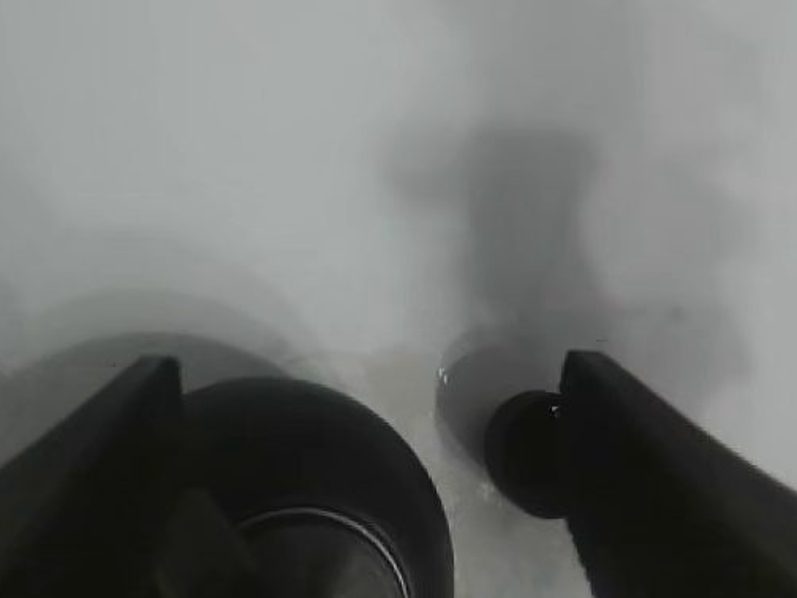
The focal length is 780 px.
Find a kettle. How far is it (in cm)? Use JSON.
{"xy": [323, 495], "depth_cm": 25.6}
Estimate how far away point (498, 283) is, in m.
0.383
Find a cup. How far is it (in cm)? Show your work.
Pixel: (527, 454)
Opposite edges: (520, 395), (526, 513)
Size in pixels = sqrt((526 - 520)^2 + (513 - 395)^2) = 118 px
Physical size: about 5.2 cm
Depth = focal length * physical size / size in pixels = 780 * 5.2 / 118 = 34.4 cm
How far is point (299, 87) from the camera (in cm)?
36.3
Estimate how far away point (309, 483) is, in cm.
25.7
